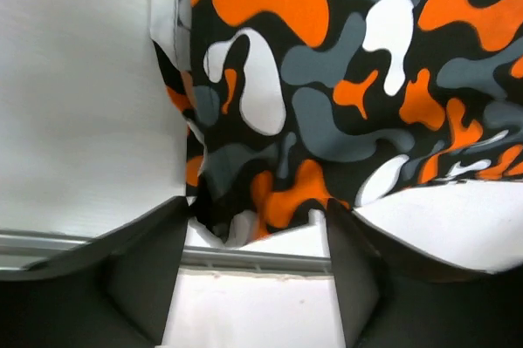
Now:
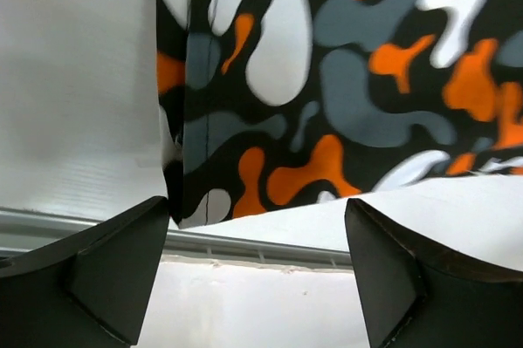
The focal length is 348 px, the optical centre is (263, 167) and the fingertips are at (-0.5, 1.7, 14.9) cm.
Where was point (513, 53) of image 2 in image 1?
[449, 78]
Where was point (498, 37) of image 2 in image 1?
[434, 67]
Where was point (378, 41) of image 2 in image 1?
[336, 79]
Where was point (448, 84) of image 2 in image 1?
[401, 106]
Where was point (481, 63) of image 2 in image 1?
[425, 87]
